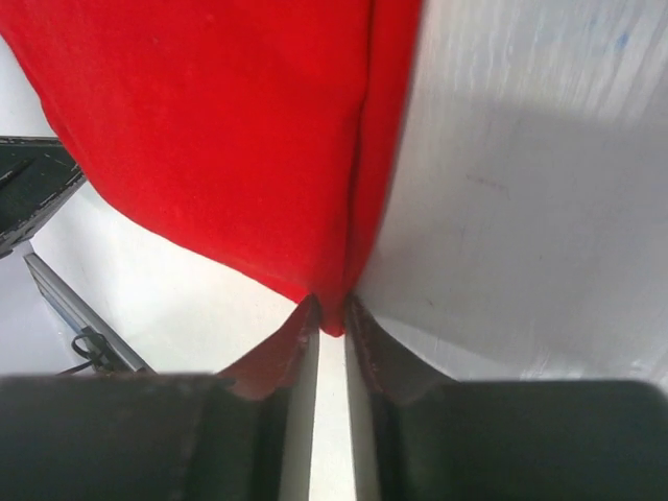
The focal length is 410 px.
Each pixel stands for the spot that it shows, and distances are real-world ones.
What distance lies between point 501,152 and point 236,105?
8.2 cm

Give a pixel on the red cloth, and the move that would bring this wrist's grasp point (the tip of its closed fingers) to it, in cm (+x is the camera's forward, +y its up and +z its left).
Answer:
[230, 136], offset (-1.0, 5.7, 3.3)

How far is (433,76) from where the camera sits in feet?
0.32

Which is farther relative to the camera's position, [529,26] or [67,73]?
[67,73]

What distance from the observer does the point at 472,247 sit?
4.35 inches

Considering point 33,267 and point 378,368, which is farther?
point 33,267

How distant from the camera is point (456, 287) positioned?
0.391 ft

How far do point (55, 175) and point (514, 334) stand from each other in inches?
9.75

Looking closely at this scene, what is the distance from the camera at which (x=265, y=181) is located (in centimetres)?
14.1

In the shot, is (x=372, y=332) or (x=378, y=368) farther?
(x=372, y=332)

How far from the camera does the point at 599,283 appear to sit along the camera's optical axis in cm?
9.3

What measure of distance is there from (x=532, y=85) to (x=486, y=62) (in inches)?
0.44

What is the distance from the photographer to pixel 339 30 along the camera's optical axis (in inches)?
3.87

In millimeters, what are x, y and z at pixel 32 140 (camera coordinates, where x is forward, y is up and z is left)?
(229, 63, 167)

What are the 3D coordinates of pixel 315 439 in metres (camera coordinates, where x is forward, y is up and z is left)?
(0.229, -0.106, 0.009)

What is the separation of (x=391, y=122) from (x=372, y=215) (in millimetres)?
30

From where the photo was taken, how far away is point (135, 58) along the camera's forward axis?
142 millimetres

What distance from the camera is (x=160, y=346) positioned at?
0.35 meters
